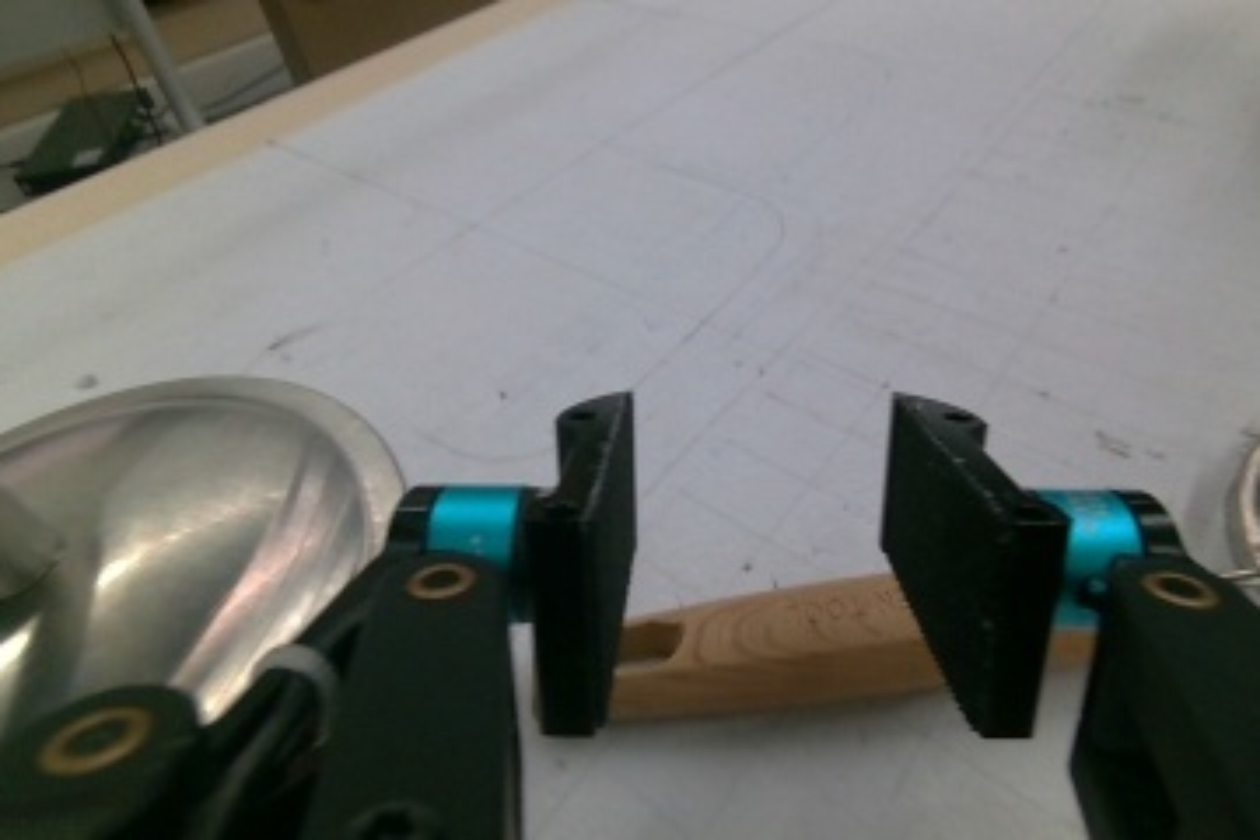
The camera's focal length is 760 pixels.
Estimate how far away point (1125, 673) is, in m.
0.066
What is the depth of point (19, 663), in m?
0.151
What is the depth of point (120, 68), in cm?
188.7
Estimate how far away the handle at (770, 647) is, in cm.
13.8
